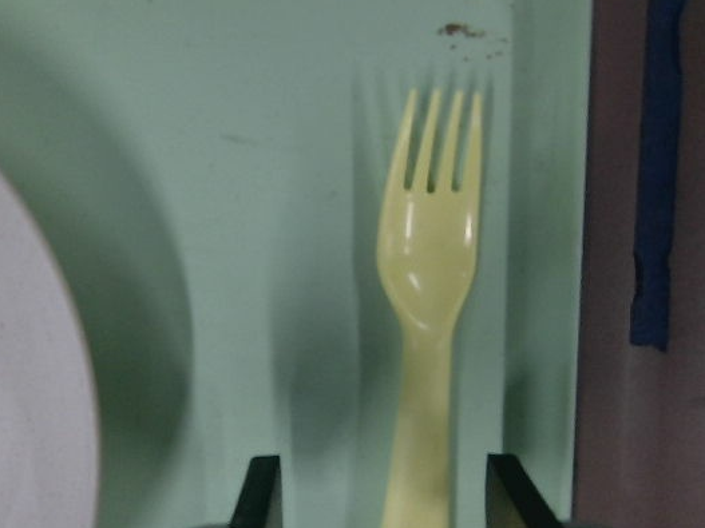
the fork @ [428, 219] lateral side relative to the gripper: right
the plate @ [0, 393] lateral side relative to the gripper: left
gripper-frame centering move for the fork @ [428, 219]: 1.2 centimetres right, then 6.9 centimetres up
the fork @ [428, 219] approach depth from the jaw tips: 0.7 centimetres
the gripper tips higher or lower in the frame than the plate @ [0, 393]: lower
